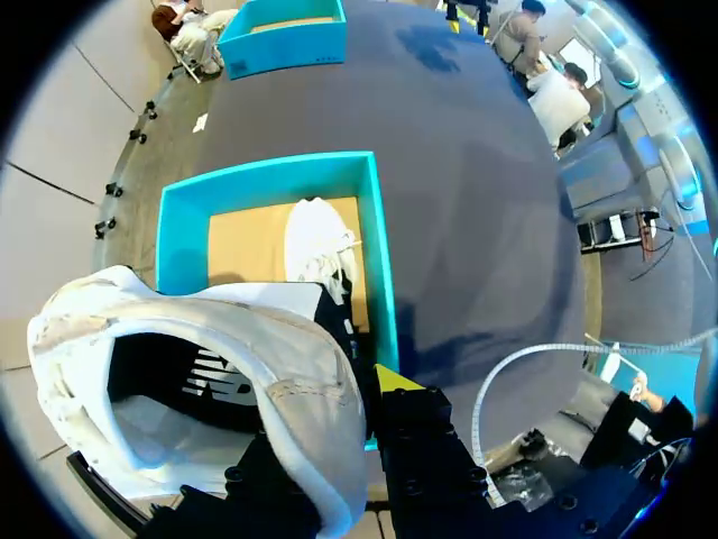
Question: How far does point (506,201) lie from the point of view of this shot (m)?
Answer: 0.439 m

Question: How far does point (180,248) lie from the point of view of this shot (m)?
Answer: 0.282 m

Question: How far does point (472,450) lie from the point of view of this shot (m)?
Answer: 0.391 m

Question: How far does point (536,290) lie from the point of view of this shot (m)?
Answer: 0.432 m

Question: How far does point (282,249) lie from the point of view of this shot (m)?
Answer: 0.381 m

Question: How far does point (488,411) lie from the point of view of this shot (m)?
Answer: 0.400 m

